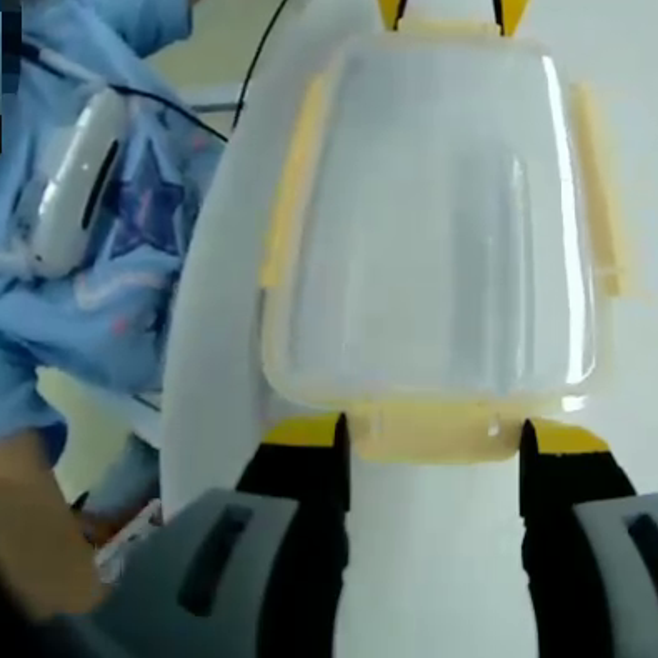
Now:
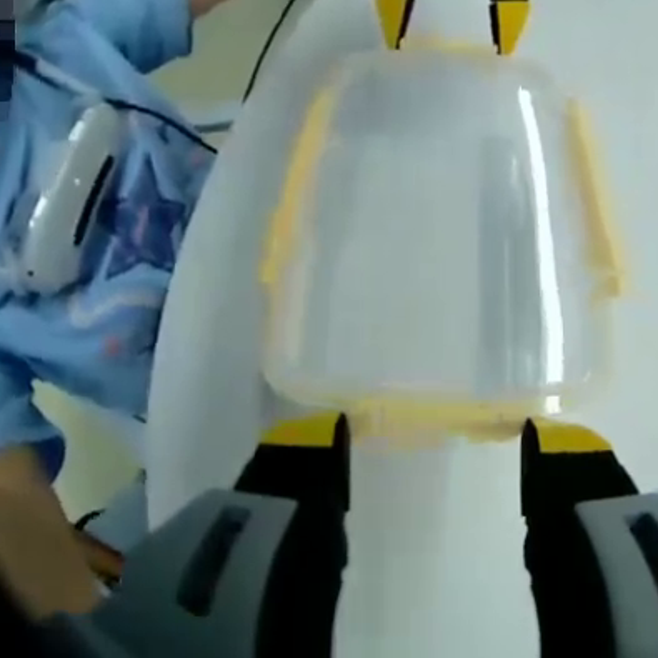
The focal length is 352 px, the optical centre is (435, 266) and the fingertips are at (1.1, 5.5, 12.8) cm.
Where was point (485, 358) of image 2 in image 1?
[482, 358]
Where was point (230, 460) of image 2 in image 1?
[232, 459]
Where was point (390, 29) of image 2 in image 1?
[388, 9]
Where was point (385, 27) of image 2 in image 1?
[382, 7]
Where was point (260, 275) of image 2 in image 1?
[261, 277]
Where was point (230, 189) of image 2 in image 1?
[236, 181]
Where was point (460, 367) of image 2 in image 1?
[458, 361]
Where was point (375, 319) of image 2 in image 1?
[378, 312]
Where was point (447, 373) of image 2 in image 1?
[444, 374]
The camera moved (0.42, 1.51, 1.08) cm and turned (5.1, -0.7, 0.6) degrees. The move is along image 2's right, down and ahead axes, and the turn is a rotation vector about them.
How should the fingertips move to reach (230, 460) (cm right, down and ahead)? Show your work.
Same point in image 1: (232, 459)
Lens distortion: too large to triangulate
Estimated depth ≈ 15.5 cm
Right of the camera ≈ -11.9 cm
Down from the camera ≈ 11.3 cm
From the fingertips = (right, down, depth) - fingertips = (-11.9, 11.3, 15.5) - (1.1, 5.5, 12.8) = (-13.0, 5.8, 2.7) cm
Would the fingertips close on that exact spot? no
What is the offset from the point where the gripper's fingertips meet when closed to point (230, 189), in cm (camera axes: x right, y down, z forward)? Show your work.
Same point in image 1: (236, 181)
Lens distortion: large, but it has little effect on this depth
Without the rotation = (236, 181) rotated by (-5.1, 0.7, -0.6) degrees = (244, 216)
Shift in y = 216 - 189 = 27 px
Pixels from centre = 216 - 266 = -50 px
Depth = (focal length × move down - pixels from centre × move ahead) / shift = (352 × 1.51 - (-50) × 1.08) / 27 = (531.52 - (-54)) / 27 = 585.52 / 27 = 21.7 cm
Right of the camera ≈ -14.7 cm
Down from the camera ≈ -5.5 cm
From the fingertips = (right, down, depth) - fingertips = (-14.7, -5.5, 21.7) - (1.1, 5.5, 12.8) = (-15.8, -11.0, 8.9) cm
Would the fingertips close on that exact spot? no
